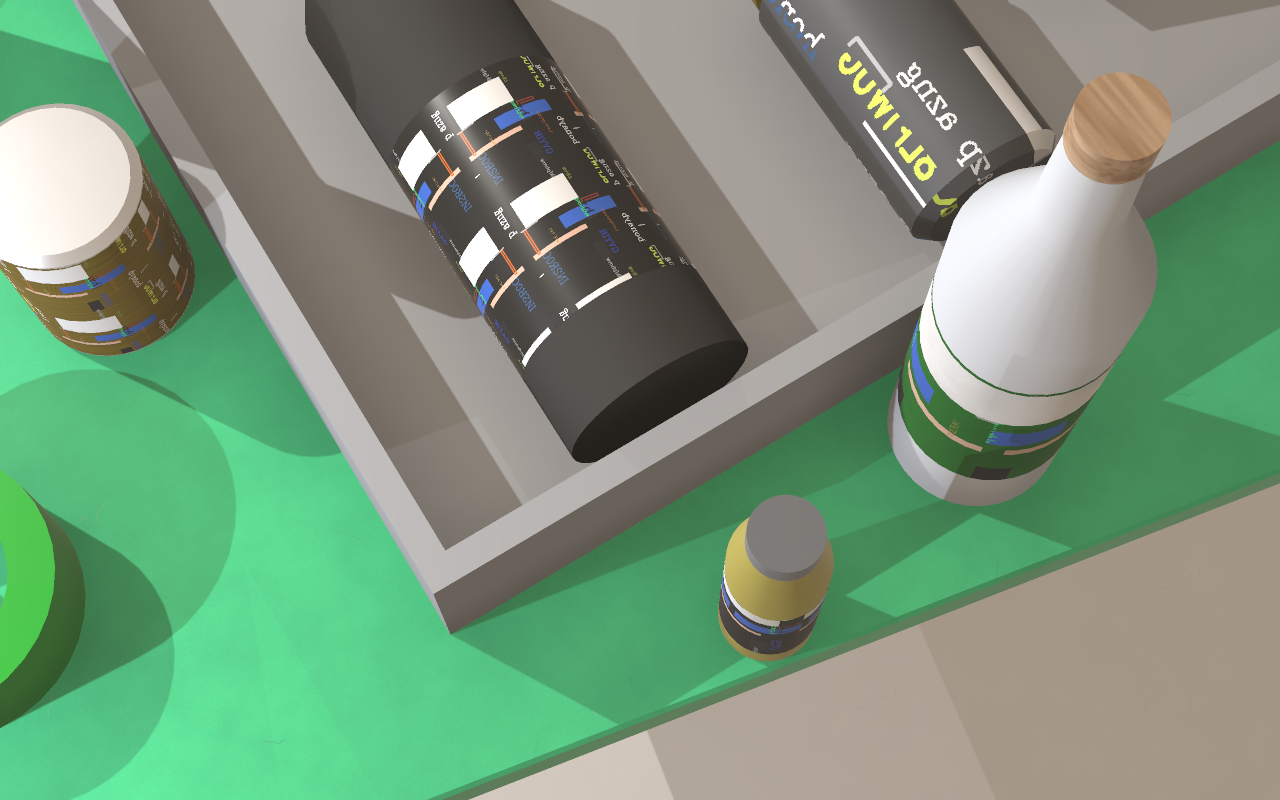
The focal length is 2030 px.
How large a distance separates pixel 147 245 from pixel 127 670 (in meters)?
0.182

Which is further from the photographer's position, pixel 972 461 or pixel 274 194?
pixel 274 194

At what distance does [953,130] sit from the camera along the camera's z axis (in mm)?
865

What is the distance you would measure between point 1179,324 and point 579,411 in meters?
0.287

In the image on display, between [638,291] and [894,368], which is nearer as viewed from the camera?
[638,291]

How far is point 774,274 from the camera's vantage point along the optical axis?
92.4 cm

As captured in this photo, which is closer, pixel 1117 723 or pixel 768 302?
pixel 768 302

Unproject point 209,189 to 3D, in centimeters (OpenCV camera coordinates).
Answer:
(-18.3, -8.9, 86.0)

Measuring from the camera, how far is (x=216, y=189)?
0.860 m

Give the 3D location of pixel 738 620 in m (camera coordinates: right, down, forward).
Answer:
(0.040, 0.089, 0.821)

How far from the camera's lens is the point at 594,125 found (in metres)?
0.877

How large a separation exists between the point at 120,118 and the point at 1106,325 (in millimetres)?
488

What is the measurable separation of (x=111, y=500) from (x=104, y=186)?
0.492ft

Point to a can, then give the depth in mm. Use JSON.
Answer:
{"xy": [89, 232], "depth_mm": 816}

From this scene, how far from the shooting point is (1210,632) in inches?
68.39

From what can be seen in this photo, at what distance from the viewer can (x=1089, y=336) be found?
70.8 centimetres

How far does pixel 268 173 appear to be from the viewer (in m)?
0.942

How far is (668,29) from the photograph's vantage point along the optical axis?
96.5 centimetres
